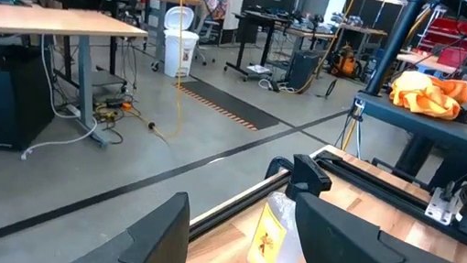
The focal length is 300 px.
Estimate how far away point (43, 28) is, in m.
1.671
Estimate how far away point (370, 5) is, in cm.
522.7
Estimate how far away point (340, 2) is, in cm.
519.4
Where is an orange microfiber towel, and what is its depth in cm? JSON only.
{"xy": [432, 96], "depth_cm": 97.7}
